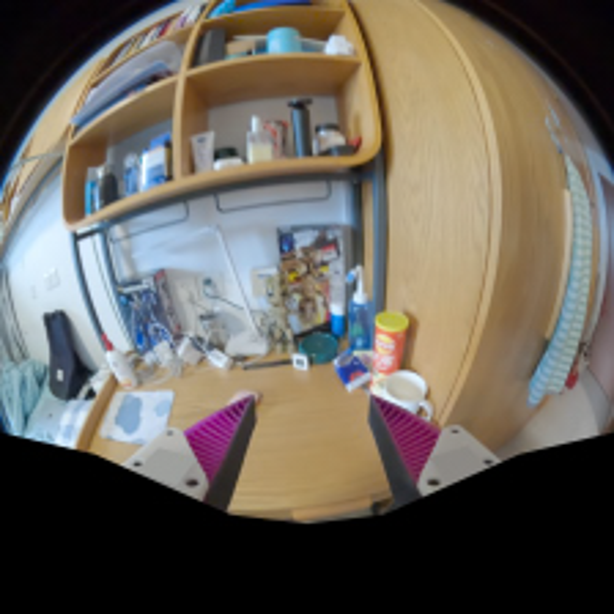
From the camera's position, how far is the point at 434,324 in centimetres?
43.1

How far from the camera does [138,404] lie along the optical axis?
552mm

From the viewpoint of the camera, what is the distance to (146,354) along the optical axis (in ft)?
2.48

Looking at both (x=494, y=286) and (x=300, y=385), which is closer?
(x=494, y=286)

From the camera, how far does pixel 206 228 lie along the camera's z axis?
629 millimetres

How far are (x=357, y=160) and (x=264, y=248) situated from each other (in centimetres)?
42.8

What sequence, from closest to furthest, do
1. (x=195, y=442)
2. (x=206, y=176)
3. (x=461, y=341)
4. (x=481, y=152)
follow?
(x=195, y=442), (x=481, y=152), (x=461, y=341), (x=206, y=176)

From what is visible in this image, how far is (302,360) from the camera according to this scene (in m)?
0.68

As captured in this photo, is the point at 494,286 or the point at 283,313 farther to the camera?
the point at 283,313

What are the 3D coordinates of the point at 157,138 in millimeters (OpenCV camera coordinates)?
(-375, -420, 388)

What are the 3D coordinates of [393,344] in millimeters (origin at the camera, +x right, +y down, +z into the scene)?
(181, 80, 480)

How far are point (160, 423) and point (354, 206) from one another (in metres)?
0.86

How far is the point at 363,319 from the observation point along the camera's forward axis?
27.30 inches

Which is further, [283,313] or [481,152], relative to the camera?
[283,313]

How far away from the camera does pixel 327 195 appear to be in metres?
0.71

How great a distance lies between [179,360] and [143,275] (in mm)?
319

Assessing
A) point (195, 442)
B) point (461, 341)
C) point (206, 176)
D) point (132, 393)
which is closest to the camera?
point (195, 442)

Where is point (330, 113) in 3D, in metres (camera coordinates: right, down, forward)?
(0.073, -0.615, 0.577)

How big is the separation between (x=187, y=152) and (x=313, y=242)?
0.44m

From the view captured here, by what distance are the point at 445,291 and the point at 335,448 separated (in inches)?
15.19

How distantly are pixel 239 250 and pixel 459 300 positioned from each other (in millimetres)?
652

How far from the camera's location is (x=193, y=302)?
802 mm

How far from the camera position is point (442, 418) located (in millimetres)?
406
